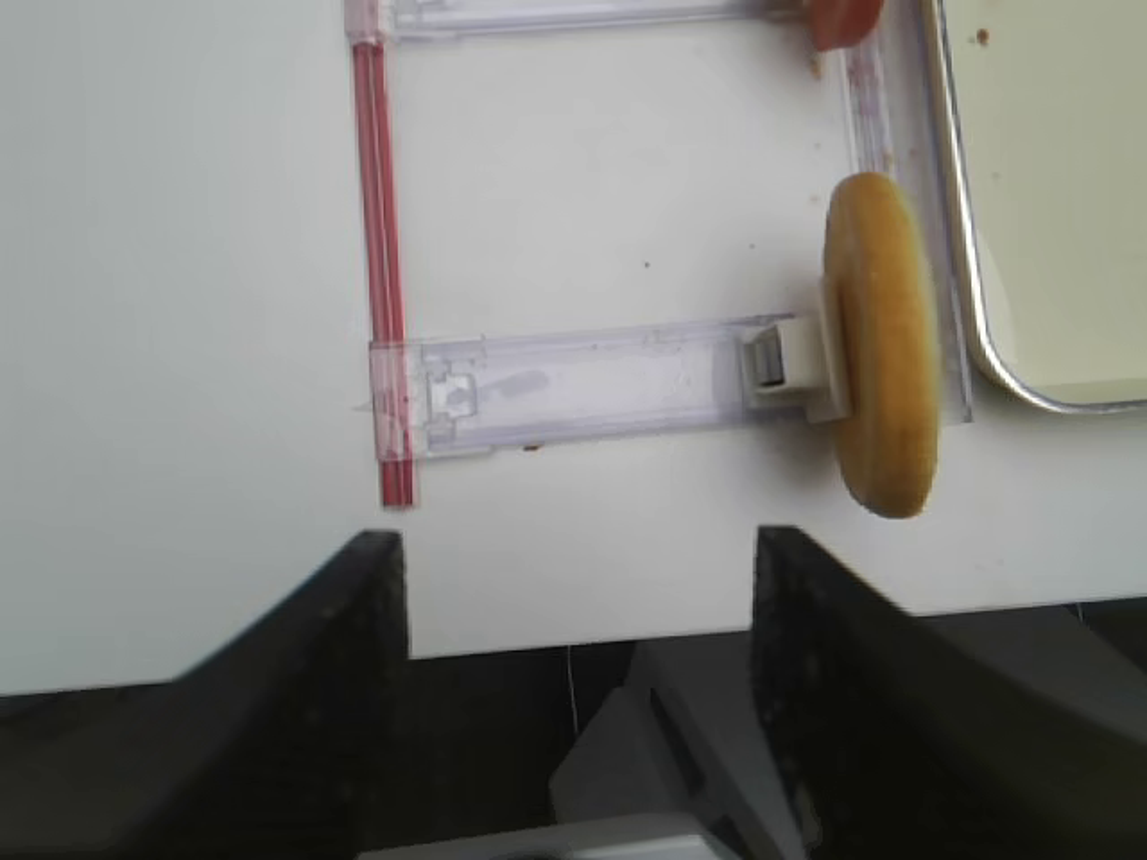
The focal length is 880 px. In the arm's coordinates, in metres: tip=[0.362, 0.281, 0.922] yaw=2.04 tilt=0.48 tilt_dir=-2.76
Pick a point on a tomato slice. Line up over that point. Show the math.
Tomato slice: at (834, 27)
Where the gripper would land: (553, 525)
Offset right in the image ≈ 0.085 m
Offset up in the image ≈ 0.151 m
Image right, in the arm's axes = (cos(yaw), sin(yaw)) = (cos(2.04), sin(2.04)) = (-0.452, 0.892)
Image up, in the arm's axes = (-sin(yaw), cos(yaw)) = (-0.892, -0.452)
Move = offset right * image right + offset up * image up = 0.085 * (-0.452, 0.892) + 0.151 * (-0.892, -0.452) = (-0.173, 0.008) m
Goal = tip + move = (0.362, 0.281) + (-0.173, 0.008) = (0.189, 0.289) m
Length of the move = sqrt((-0.173)^2 + 0.008^2) = 0.173 m
Lined up already (within 0.02 m)? 0.173 >= 0.02, so no
